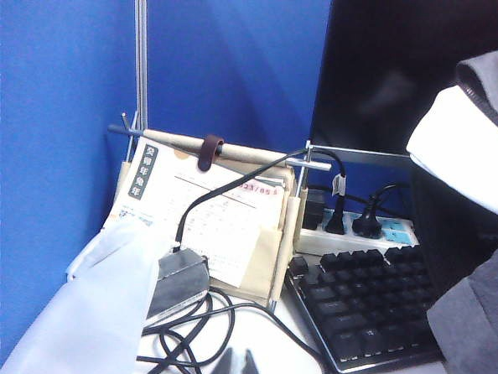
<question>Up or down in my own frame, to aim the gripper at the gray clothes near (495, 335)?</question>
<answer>The gripper should go down.</answer>
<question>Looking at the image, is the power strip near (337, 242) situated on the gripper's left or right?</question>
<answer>Should be right.</answer>
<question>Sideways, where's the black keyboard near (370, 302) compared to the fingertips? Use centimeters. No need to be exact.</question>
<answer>10 centimeters to the right, approximately.</answer>
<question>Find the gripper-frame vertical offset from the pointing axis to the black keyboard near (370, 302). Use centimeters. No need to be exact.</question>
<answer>Move the gripper 19 centimeters down.</answer>
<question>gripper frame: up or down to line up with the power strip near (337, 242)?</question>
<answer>Shift down.</answer>
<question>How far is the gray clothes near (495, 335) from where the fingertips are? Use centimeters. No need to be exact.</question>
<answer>20 centimeters from the fingertips.</answer>
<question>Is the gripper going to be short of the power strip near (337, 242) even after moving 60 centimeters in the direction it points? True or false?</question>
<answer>False</answer>
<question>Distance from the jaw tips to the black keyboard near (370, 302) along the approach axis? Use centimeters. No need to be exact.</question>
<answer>Looks like 21 centimeters.</answer>
